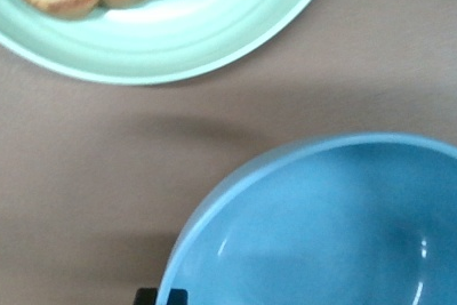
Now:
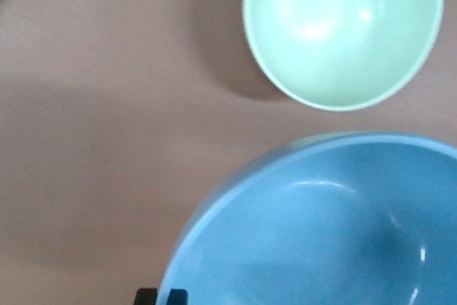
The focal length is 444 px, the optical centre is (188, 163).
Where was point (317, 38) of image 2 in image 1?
out of view
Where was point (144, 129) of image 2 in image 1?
out of view
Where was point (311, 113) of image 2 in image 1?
out of view
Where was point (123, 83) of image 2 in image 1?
out of view
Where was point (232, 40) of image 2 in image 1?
out of view
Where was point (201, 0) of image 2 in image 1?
out of view
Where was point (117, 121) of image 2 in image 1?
out of view
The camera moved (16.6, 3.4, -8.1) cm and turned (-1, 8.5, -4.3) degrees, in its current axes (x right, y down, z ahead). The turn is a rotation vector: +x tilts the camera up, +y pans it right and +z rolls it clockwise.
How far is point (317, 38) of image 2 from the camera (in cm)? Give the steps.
Match in image 1: out of view, so can't triangulate
Depth by eye: about 33.2 cm
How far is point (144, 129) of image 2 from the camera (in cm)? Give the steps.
Match in image 1: out of view, so can't triangulate
Depth by eye: about 33.8 cm
